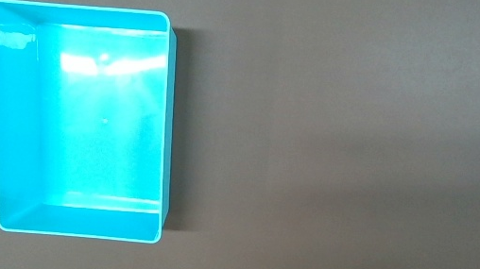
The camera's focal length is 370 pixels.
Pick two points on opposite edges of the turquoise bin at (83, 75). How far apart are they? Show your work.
True size ≈ 31.9 cm
Edge pixels: (71, 235), (82, 6)
Size in the image = √((82 - 71)² + (235 - 6)²) = 229 px
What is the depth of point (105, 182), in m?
0.617
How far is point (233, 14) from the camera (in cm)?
57.2
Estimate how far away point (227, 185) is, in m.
0.620
